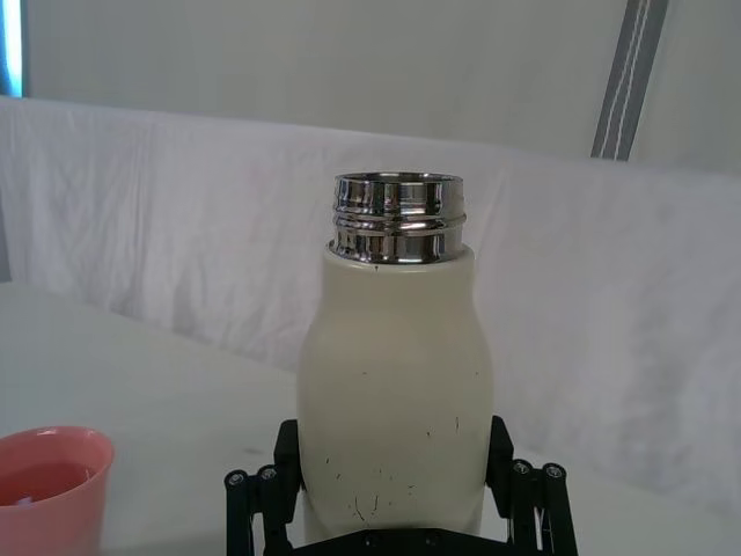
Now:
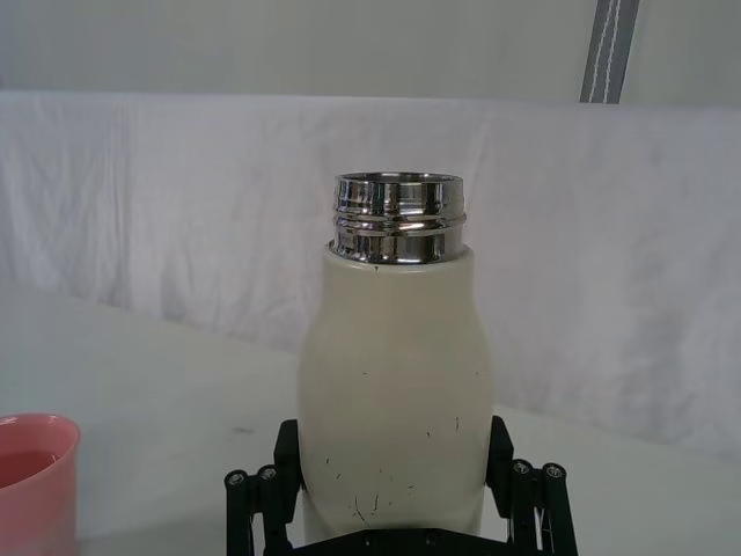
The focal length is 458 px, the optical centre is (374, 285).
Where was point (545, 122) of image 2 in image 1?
[560, 173]
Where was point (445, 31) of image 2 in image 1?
[466, 75]
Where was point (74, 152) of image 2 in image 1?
[101, 164]
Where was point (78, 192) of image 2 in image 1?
[100, 203]
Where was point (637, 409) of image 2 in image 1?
[633, 455]
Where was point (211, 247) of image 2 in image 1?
[227, 266]
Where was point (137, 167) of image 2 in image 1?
[161, 183]
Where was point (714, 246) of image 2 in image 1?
[715, 303]
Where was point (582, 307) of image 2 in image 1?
[585, 352]
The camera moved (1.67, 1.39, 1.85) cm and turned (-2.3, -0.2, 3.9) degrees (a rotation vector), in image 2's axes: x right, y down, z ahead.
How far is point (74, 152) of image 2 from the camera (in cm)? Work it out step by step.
Match in image 1: (101, 164)
Lens distortion: small
With the camera's turn undone = (101, 164) rotated by (2.3, 0.2, -3.9) degrees = (92, 163)
Disparity in x = 92 - 74 = 18 px
Pixels from centre = 92 - 374 = -282 px
Depth = (focal length · move right - pixels from centre · move ahead) / disparity = (458 · 1.67 - (-282) · 1.85) / 18 = (764.86 - (-521.7)) / 18 = 1286.56 / 18 = 71.5 cm
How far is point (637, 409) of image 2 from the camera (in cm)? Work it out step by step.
Match in image 1: (633, 455)
Lens distortion: small
With the camera's turn undone = (633, 455) rotated by (2.3, 0.2, -3.9) degrees = (642, 417)
Disparity in y = 417 - 409 = 8 px, too small to triangulate
Depth ≈ 47.9 cm
